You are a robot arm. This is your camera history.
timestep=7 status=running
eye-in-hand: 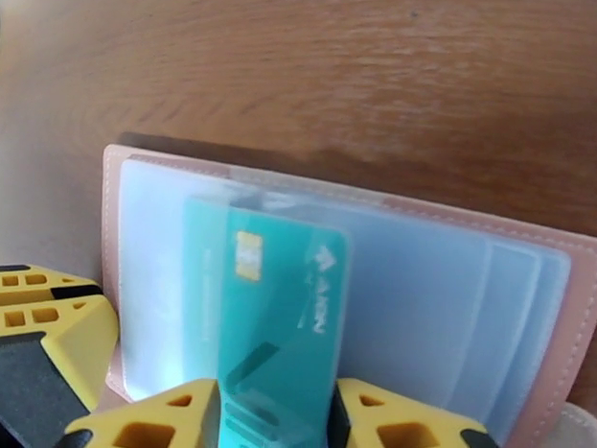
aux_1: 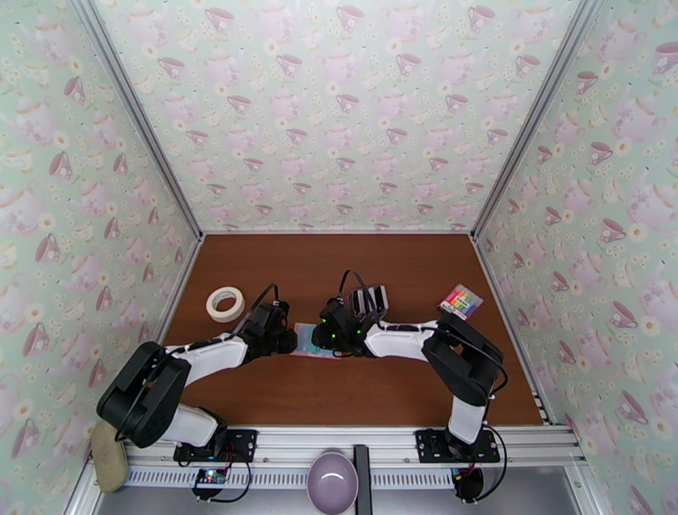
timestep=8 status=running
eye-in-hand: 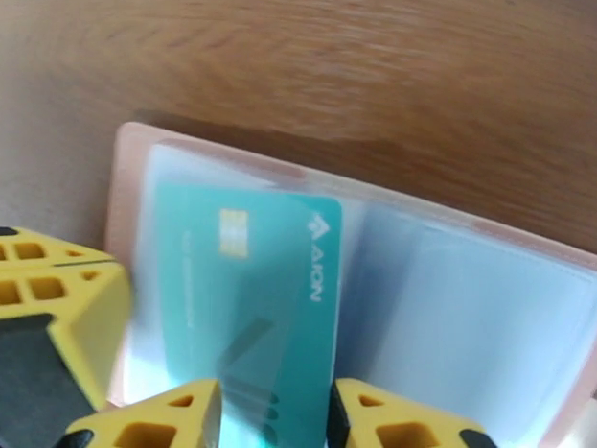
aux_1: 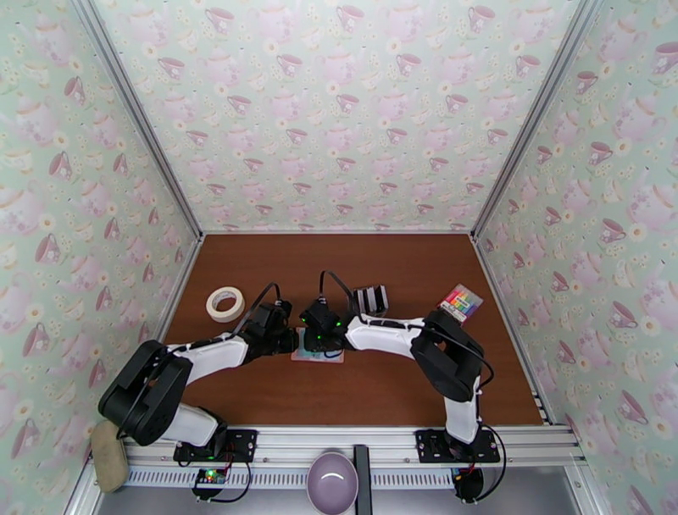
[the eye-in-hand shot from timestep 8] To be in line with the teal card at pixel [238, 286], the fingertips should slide 1.5 cm left.
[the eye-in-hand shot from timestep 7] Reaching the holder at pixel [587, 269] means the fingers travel 6.5 cm right, 3.5 cm up and 0.4 cm back.
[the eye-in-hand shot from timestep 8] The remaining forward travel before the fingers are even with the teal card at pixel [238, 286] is 1.8 cm.
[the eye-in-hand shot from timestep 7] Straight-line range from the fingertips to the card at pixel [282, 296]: 2.4 cm.
